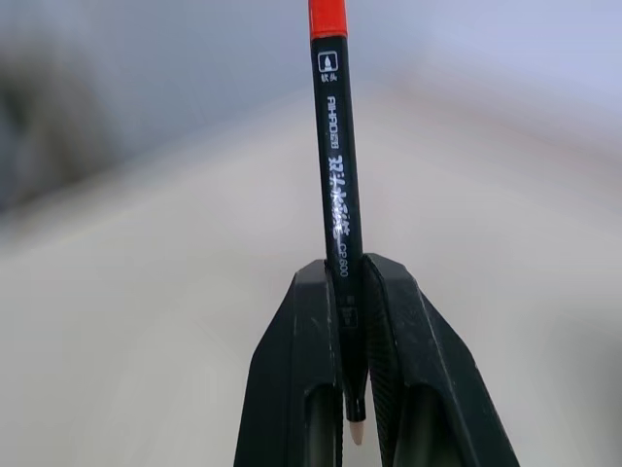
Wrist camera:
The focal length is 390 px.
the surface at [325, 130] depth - 9.8 cm
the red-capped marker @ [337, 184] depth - 9.6 cm
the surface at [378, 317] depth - 7.5 cm
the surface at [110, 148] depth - 89.9 cm
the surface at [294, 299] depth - 7.6 cm
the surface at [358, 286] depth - 9.3 cm
